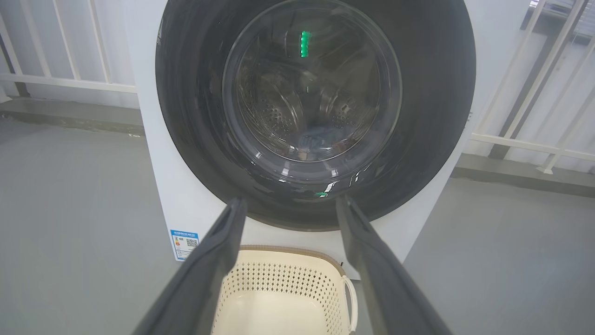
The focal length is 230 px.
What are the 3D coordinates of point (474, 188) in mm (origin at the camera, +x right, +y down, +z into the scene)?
(923, 138, 1157)

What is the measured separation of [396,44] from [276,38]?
0.176 m

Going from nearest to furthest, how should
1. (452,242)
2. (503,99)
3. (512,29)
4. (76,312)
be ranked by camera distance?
1. (512,29)
2. (76,312)
3. (452,242)
4. (503,99)

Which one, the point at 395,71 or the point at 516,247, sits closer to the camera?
the point at 395,71

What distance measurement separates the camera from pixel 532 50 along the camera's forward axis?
3.493ft

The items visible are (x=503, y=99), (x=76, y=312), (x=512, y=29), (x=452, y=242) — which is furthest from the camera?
(x=503, y=99)

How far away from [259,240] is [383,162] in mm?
319

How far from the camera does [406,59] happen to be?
31.2 cm

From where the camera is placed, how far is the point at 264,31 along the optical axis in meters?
0.339

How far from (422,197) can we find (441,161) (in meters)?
0.117

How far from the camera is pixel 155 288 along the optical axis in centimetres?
51.3

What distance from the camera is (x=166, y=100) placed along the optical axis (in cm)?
33.8

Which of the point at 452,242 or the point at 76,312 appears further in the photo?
the point at 452,242

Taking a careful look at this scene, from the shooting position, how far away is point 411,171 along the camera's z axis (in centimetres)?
37.1

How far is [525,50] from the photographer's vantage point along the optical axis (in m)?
1.064

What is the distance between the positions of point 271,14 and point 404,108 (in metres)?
0.241

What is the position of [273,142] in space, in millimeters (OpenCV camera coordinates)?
(-45, -37, 434)

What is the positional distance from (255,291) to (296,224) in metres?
0.227

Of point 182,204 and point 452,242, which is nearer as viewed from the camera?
point 182,204

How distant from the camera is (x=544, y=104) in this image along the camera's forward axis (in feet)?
3.879

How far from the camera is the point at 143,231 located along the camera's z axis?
649 mm

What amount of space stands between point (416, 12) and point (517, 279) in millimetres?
832

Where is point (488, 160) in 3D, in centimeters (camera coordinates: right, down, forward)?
(118.7, -1.2, 136.9)
